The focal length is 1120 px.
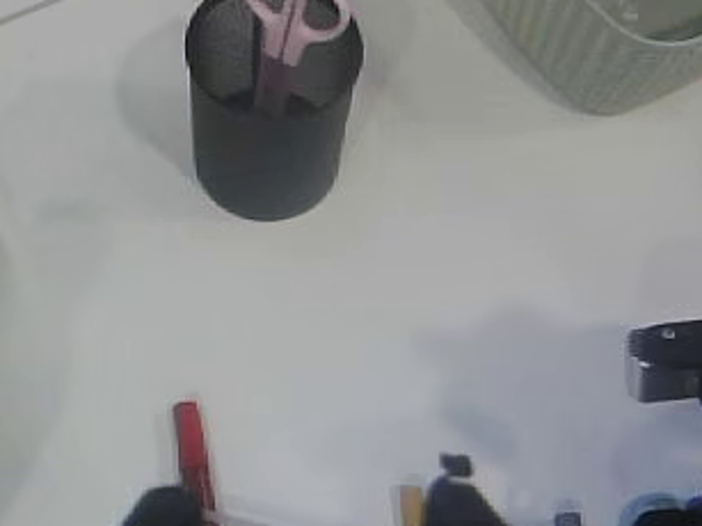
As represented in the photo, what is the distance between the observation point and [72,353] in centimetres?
55.8

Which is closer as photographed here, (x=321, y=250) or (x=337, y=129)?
(x=337, y=129)

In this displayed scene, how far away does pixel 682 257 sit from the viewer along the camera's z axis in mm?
616

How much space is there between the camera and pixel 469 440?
56.1cm

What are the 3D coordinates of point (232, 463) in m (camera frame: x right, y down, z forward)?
(-0.058, 0.097, 0.544)

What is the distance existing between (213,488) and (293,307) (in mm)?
102

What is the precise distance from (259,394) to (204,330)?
4.4cm

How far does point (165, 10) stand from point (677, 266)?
32.1cm

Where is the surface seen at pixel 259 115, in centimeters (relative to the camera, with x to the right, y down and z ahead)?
(-4.1, -6.6, 50.0)

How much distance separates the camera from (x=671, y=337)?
436mm

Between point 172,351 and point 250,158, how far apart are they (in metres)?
0.107

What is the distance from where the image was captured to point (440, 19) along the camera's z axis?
668mm

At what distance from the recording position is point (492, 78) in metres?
0.654

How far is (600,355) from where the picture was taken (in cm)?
58.7

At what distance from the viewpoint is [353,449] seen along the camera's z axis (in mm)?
553

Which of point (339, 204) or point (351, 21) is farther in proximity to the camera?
point (339, 204)

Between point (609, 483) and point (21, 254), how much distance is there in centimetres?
31.8

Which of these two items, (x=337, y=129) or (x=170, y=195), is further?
(x=170, y=195)

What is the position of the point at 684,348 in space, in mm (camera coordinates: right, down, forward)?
(125, 32, 432)

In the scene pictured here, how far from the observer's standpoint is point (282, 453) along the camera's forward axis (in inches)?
21.57

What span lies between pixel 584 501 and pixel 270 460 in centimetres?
15.3
